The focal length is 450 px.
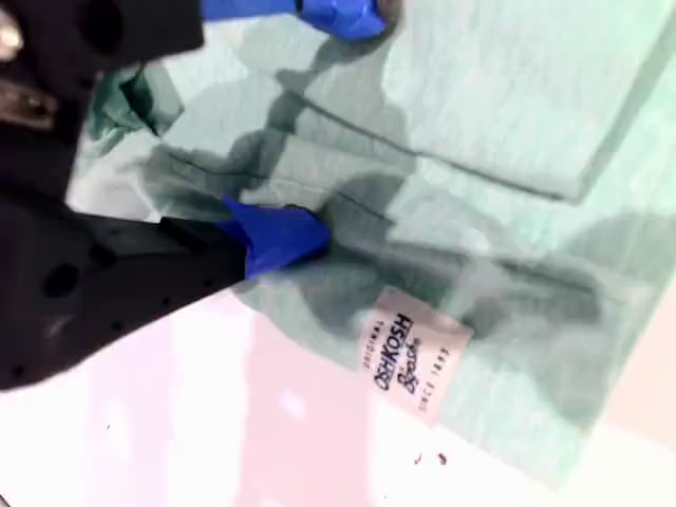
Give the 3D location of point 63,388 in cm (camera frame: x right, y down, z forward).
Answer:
(-13.2, 7.0, 20.8)

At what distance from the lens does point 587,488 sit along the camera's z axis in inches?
3.17

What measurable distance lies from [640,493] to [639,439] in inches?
0.41

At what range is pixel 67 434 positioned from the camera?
0.218 metres

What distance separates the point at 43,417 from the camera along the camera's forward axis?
0.761 feet

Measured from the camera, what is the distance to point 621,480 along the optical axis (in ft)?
0.253

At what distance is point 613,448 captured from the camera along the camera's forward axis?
0.077m

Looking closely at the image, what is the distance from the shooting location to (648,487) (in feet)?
0.247

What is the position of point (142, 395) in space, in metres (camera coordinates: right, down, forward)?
(-0.078, 0.059, 0.165)

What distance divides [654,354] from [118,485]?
0.212m

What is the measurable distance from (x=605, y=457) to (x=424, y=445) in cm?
3.5

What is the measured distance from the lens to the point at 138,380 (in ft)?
0.537

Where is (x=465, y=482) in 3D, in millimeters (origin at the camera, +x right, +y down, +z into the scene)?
(21, 53, 94)

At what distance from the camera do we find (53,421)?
22.5 centimetres

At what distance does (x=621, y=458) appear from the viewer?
76mm
